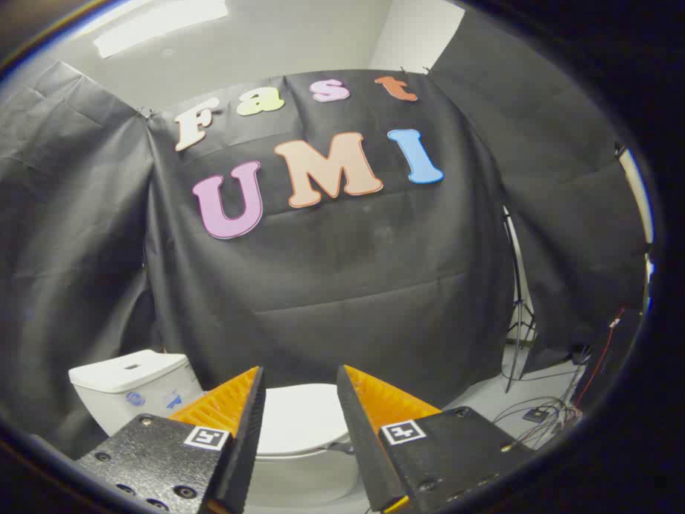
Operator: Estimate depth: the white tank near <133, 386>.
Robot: 20.1 centimetres
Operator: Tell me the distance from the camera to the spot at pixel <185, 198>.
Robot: 68.5 centimetres
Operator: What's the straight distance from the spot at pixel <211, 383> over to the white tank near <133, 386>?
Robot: 50.5 centimetres
